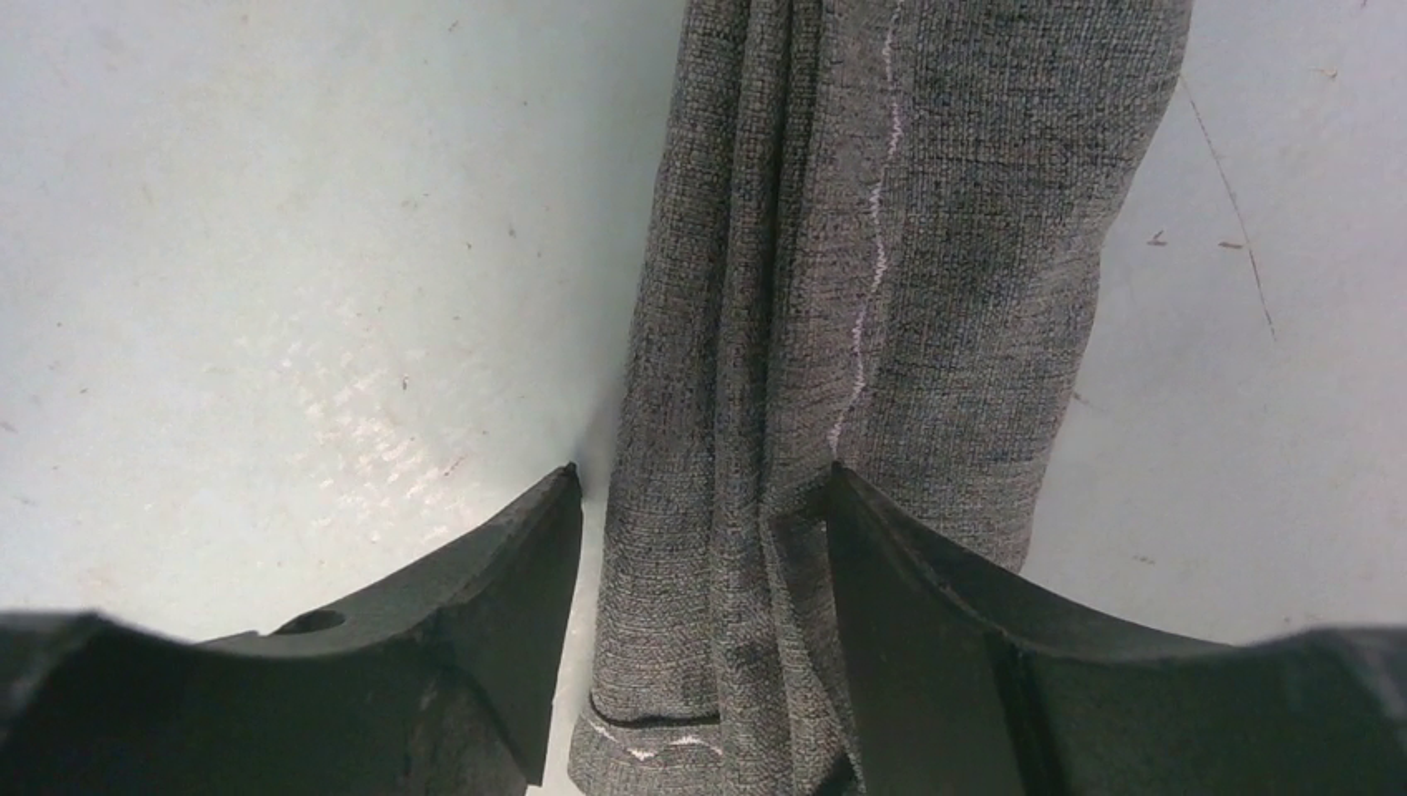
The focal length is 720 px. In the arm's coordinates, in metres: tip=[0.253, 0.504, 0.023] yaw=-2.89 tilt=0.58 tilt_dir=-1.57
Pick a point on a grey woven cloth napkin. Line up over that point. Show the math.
Grey woven cloth napkin: at (906, 145)
Spot straight below the gripper: (702, 479)
Offset right in the image ≈ 0.036 m
Offset up in the image ≈ 0.066 m
Image right, in the arm's axes = (cos(yaw), sin(yaw)) = (cos(-2.89), sin(-2.89)) = (-0.969, -0.249)
Image up, in the arm's axes = (-sin(yaw), cos(yaw)) = (0.249, -0.969)
Move = offset right * image right + offset up * image up = 0.036 * (-0.969, -0.249) + 0.066 * (0.249, -0.969) = (-0.018, -0.073) m
New position = tip + move = (0.253, 0.504) + (-0.018, -0.073) = (0.235, 0.431) m
Length of the move = sqrt((-0.018)^2 + (-0.073)^2) = 0.075 m
Lined up already (within 0.02 m)? 0.075 >= 0.02, so no
